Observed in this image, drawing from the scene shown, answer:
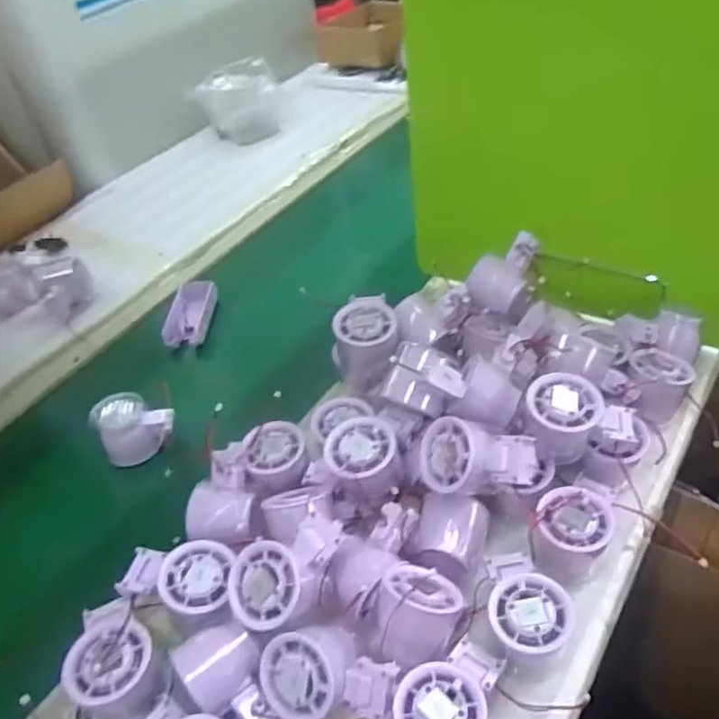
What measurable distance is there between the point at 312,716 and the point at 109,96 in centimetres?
103.7

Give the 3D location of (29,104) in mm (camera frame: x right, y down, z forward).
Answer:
(-521, -402, 1053)

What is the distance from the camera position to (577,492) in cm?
49.2

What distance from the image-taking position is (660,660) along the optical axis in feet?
3.044

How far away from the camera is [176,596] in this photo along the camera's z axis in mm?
471

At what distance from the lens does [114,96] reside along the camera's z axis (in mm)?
1110

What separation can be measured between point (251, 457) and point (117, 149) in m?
0.803

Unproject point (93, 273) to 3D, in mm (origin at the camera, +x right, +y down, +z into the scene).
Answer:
(-360, -116, 888)

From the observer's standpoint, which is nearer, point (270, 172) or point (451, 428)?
point (451, 428)

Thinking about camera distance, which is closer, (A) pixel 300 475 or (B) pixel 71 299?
(A) pixel 300 475

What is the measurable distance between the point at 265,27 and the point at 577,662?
128.0 cm

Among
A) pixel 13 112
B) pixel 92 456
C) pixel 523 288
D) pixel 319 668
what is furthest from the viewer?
pixel 13 112

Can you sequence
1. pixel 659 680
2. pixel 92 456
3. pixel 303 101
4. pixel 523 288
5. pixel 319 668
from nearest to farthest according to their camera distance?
pixel 319 668 → pixel 523 288 → pixel 92 456 → pixel 659 680 → pixel 303 101

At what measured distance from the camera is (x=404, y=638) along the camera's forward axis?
0.435 m

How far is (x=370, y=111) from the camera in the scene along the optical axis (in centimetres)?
120.0

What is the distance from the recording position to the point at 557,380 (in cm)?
51.1

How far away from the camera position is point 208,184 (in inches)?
43.72

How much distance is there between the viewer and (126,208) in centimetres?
104.6

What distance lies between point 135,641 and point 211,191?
0.807m

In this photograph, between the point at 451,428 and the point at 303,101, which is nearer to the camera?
the point at 451,428

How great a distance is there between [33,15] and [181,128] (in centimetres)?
29.8

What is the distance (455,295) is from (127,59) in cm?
81.0

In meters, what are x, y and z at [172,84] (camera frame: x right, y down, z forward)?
(-0.337, -0.498, 1.194)
